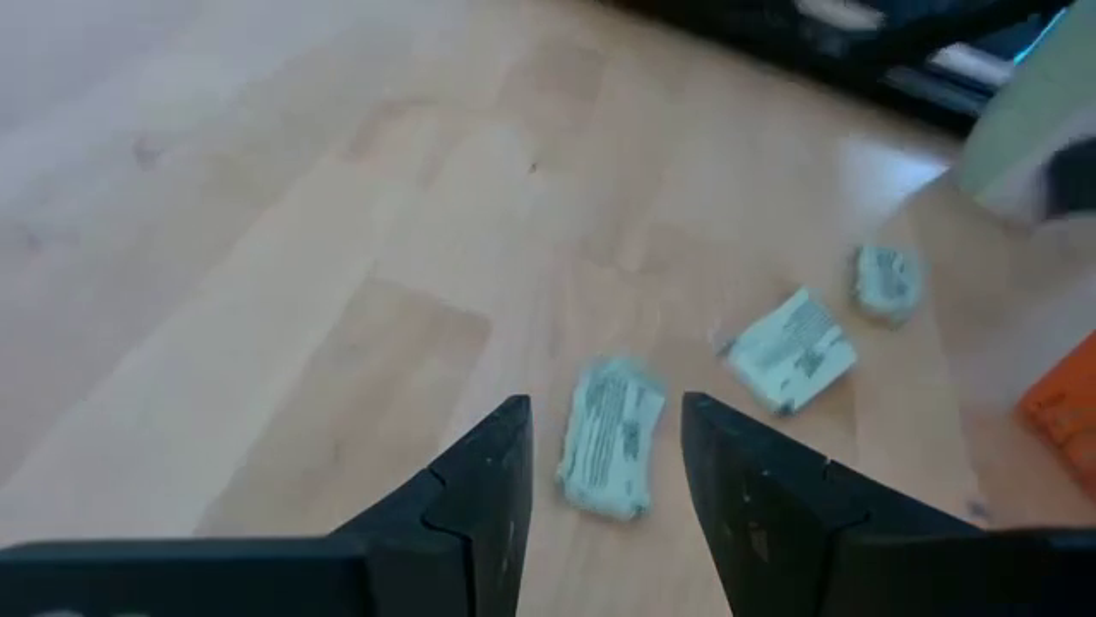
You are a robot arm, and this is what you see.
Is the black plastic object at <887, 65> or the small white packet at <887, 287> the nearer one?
small white packet

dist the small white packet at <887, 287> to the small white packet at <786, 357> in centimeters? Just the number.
8.0

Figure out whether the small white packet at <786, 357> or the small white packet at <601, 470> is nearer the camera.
small white packet at <601, 470>

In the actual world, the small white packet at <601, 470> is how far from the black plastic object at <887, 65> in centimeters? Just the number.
37.0

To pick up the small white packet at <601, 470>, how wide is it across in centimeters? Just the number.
2.7

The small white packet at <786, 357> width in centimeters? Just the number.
3.5

